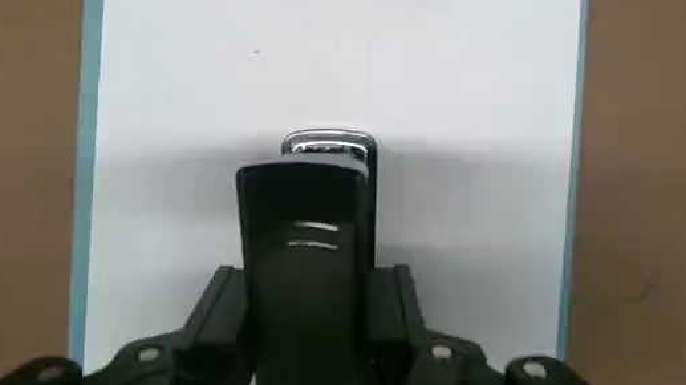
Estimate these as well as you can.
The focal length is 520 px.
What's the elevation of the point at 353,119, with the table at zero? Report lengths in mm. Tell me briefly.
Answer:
It's 0 millimetres up.
